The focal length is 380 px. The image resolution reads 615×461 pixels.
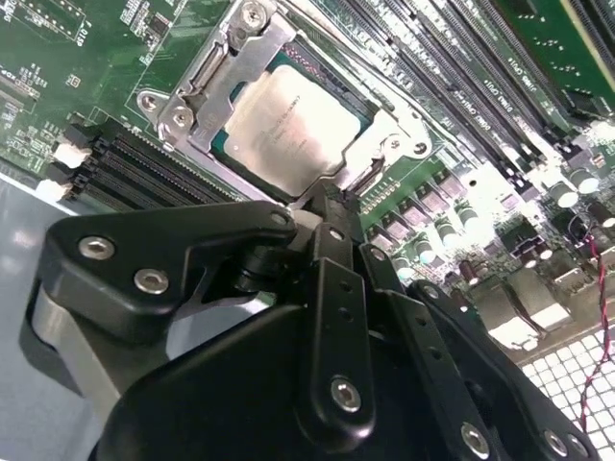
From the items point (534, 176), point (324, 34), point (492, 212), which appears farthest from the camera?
point (492, 212)

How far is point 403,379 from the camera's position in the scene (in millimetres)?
79

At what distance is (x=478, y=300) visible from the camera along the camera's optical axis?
206 millimetres

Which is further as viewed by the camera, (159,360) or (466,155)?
(466,155)

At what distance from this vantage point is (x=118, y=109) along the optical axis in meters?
0.148

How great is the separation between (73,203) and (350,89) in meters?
0.131

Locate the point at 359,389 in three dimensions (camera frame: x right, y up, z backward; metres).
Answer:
(0.009, -0.028, -0.065)

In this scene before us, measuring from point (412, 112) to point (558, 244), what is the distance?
4.37 inches

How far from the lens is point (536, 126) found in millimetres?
149

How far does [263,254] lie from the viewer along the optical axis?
0.104 metres

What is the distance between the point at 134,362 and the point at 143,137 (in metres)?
0.115

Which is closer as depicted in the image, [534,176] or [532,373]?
[534,176]

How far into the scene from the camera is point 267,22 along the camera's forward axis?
4.91 inches

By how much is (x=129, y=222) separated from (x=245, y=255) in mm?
32

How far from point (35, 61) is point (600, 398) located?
26.5 centimetres

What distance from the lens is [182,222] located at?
0.088 metres

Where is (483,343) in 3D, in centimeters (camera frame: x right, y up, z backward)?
(4.8, -3.1, -10.1)

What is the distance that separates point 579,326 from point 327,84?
0.166 m

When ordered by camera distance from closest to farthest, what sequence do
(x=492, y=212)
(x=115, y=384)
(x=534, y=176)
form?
(x=115, y=384)
(x=534, y=176)
(x=492, y=212)

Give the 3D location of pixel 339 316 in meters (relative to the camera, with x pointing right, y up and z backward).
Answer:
(0.007, -0.018, -0.080)

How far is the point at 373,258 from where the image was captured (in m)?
0.121

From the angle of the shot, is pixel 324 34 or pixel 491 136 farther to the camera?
pixel 491 136

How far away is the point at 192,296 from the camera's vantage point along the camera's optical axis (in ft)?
0.306
